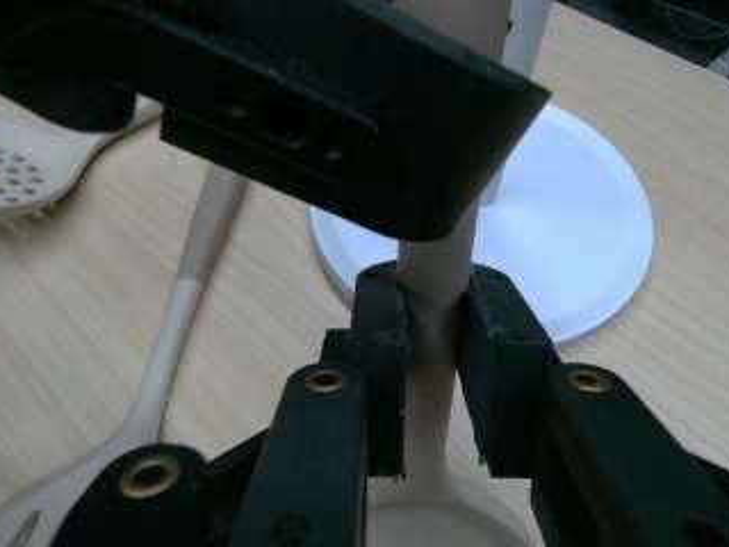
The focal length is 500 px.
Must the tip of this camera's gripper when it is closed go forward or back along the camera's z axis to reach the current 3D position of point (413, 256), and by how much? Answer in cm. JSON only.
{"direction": "back", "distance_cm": 1.9}

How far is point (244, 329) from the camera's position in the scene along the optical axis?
0.267 metres

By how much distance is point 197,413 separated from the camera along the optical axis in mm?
243

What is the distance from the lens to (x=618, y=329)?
0.865ft

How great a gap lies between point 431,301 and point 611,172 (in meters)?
0.273

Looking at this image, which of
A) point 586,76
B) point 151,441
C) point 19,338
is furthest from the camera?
point 586,76

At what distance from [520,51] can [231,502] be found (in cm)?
22.0

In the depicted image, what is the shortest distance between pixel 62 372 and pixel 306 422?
243 mm

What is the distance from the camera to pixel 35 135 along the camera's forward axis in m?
0.332

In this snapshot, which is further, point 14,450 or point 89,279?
point 89,279

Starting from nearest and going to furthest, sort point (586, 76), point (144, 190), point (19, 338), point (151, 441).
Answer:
point (151, 441) → point (19, 338) → point (144, 190) → point (586, 76)

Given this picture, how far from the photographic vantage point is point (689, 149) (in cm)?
34.0

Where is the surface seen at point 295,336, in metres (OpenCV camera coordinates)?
(-0.036, 0.033, 0.264)

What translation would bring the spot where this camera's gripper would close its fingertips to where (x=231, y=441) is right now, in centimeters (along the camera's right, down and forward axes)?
(-7.6, 7.2, 12.3)

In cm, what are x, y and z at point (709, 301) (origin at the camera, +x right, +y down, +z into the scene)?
(19.7, 1.6, 27.3)

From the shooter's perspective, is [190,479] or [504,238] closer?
[190,479]

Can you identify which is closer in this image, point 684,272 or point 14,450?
point 14,450

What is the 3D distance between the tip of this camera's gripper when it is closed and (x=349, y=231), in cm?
18.2

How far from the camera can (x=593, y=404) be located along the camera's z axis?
6.4 centimetres

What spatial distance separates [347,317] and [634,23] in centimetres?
178.2

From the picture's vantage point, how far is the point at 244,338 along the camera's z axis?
0.867 ft

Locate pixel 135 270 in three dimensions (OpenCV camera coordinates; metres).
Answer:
(-0.130, -0.002, 0.288)

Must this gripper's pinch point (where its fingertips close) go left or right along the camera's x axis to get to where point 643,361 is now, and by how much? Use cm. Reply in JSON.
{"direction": "right", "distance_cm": 13.3}

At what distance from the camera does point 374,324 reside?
80 mm

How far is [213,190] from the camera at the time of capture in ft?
0.992

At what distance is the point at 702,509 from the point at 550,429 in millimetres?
24

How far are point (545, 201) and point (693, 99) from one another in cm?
18.5
